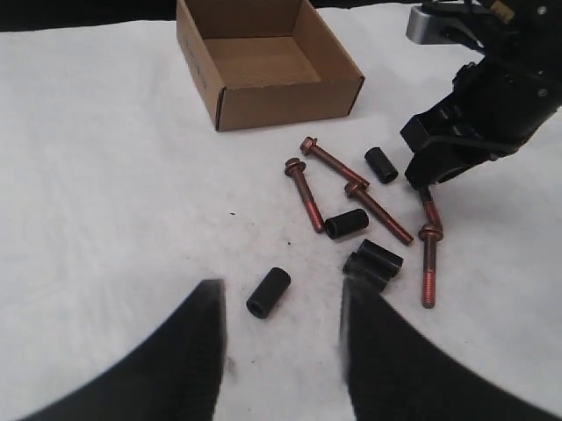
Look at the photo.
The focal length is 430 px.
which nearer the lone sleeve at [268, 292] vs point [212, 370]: point [212, 370]
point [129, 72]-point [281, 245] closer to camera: point [281, 245]
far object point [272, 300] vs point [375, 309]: point [272, 300]
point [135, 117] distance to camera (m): 0.403
